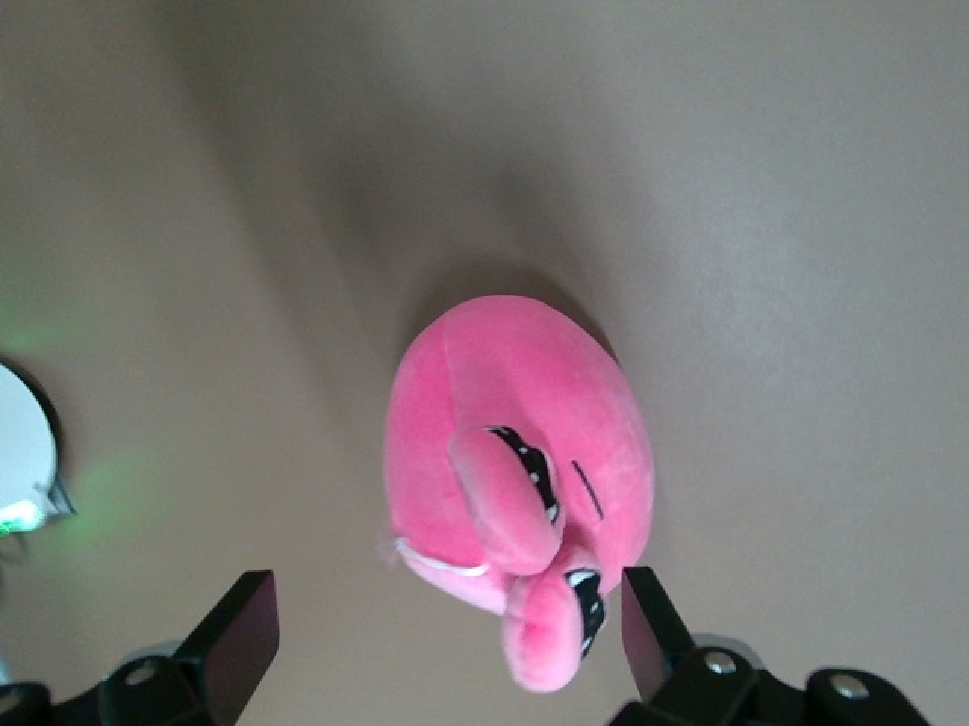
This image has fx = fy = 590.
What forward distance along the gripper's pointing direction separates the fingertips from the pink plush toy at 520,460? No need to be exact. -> Around 3 in.
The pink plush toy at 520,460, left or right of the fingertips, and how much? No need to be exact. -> Right: 1 in.
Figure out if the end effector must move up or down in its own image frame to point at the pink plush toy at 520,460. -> Up.
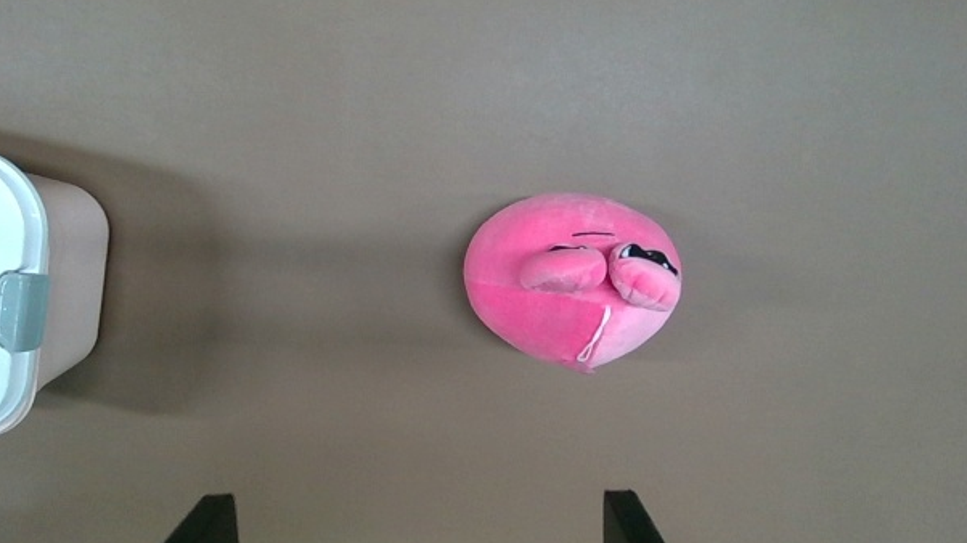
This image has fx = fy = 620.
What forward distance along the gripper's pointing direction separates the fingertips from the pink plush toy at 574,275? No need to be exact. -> Around 11 in.
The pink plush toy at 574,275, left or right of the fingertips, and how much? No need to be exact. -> Right: 4 in.
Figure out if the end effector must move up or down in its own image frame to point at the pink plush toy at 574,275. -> Up.
